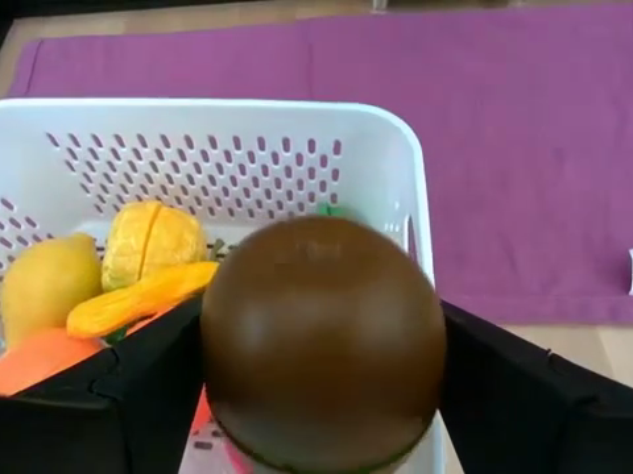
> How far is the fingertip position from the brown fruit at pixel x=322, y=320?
The fingertips are 0.042 metres from the brown fruit at pixel x=322, y=320.
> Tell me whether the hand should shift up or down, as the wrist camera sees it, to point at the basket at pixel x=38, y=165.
In the picture, up.
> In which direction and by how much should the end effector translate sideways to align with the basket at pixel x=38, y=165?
My estimate is 0.127 metres left.
